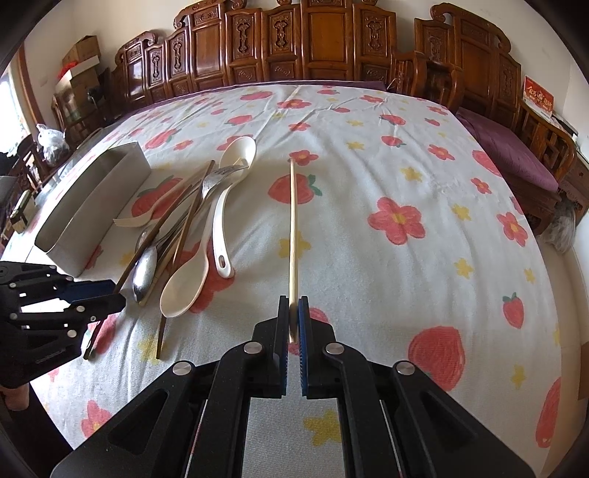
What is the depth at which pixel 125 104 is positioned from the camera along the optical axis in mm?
1186

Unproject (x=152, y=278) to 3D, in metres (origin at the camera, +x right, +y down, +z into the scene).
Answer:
(-0.114, 0.024, 0.157)

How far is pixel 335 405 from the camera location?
0.363 ft

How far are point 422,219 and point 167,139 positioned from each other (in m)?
0.440

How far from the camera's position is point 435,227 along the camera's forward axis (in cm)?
18.4

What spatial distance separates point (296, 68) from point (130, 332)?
1.279m

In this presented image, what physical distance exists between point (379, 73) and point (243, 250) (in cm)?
118.6

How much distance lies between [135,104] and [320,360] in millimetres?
2040

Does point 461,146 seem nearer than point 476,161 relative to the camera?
No

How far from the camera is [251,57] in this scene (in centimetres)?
90.0

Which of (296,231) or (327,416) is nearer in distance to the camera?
(327,416)

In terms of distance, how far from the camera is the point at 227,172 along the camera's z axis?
21.2 centimetres

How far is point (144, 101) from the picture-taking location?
1.162 m

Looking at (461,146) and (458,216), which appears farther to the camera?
(461,146)

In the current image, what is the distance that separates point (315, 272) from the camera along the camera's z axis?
16.7cm

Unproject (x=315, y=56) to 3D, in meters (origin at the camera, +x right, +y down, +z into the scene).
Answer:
(0.112, -0.980, 0.845)

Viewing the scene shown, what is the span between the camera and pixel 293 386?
12.1cm
